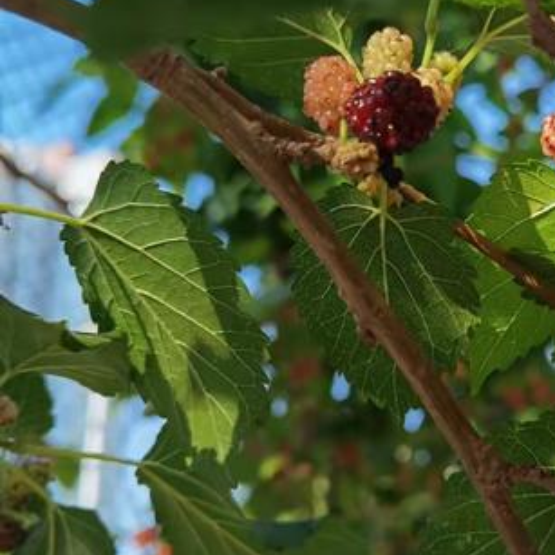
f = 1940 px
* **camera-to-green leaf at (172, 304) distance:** 375 millimeters
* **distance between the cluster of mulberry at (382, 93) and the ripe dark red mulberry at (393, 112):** 5 millimeters
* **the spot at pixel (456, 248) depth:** 370 millimeters
